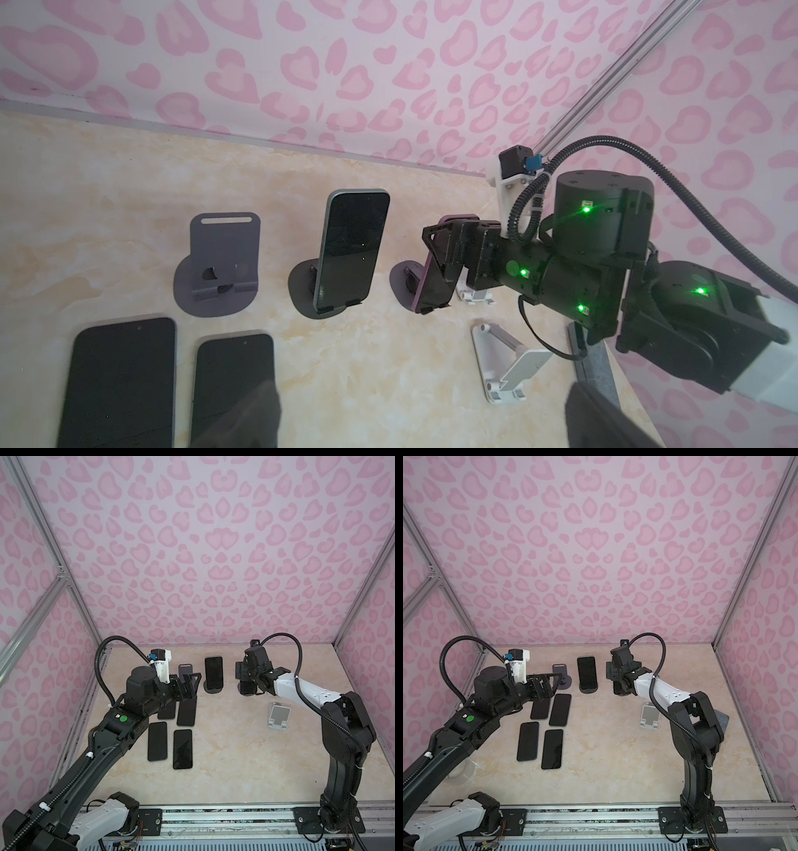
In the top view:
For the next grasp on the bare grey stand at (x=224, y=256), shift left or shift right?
left

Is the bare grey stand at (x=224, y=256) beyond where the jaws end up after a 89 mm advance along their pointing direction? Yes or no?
yes

